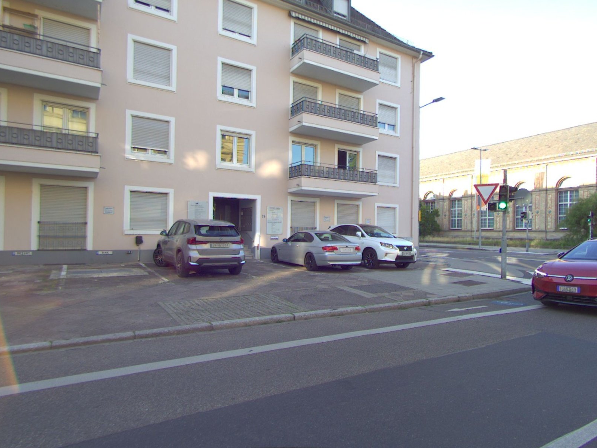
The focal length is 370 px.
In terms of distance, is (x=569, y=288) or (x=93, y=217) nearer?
(x=569, y=288)

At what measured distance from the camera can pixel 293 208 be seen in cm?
1714

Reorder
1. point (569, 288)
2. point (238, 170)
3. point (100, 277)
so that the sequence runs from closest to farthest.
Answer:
point (569, 288) → point (100, 277) → point (238, 170)

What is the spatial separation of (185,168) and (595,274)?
507 inches

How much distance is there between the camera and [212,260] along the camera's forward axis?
9968 millimetres

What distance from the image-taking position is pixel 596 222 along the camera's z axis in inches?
1446

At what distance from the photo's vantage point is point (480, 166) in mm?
45775

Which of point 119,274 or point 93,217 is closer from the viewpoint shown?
point 119,274

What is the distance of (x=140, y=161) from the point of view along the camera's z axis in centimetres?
1352

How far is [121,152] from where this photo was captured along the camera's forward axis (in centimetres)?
1318

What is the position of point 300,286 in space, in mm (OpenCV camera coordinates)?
(60, 1501, 9239)

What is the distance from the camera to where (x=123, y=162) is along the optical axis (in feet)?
43.4

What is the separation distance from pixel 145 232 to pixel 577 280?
42.4ft

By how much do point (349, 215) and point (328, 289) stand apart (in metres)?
10.2

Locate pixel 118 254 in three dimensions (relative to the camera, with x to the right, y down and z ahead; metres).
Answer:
(-6.51, 1.05, 13.14)

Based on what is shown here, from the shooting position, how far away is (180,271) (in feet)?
33.2

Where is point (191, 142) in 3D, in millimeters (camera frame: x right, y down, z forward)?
(-4248, -3086, 14518)

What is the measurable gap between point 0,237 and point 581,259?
1585cm

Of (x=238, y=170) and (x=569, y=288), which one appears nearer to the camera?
(x=569, y=288)

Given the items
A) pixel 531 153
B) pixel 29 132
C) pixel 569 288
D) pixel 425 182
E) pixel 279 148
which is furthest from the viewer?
pixel 425 182

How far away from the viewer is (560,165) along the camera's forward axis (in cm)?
4268

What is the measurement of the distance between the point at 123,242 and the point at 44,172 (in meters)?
3.31

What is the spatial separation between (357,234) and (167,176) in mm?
7678
